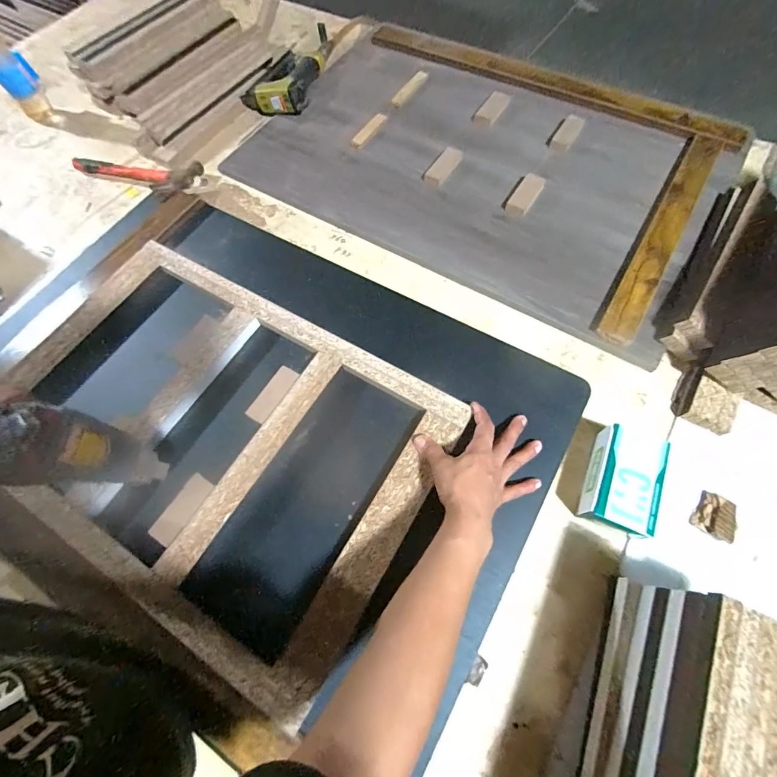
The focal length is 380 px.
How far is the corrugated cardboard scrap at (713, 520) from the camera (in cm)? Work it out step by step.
Edges: (691, 513), (735, 534)
Actual span ≈ 5.5 cm
Span in the image = √((735 − 691)² + (534 − 513)²) = 49 px
Depth = focal length × actual span ÷ span in the image = 380 × 5.5 ÷ 49 = 42.7 cm
